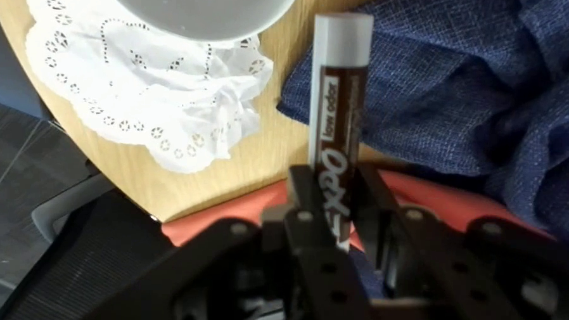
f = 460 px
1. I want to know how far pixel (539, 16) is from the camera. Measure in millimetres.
The camera's distance to pixel (539, 16) comes out to 279 mm.
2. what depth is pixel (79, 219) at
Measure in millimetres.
Pixel (79, 219) lies at roughly 1011 mm from the camera.
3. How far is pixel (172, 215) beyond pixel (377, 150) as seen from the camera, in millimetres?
With pixel (377, 150) set to zero depth, pixel (172, 215) sits at 200 mm.
